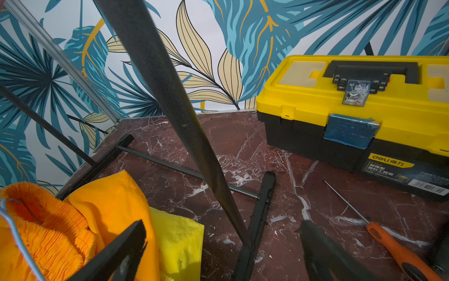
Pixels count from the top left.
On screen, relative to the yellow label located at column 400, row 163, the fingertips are lower.
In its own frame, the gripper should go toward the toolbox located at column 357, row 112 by 0.218 meters right and 0.010 meters up.
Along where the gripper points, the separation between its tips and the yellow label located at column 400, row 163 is 0.163 meters.
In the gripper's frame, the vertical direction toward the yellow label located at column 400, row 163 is down.
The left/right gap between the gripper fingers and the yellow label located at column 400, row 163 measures 0.305 meters right.
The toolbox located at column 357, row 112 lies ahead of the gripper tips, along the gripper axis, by 0.181 meters.
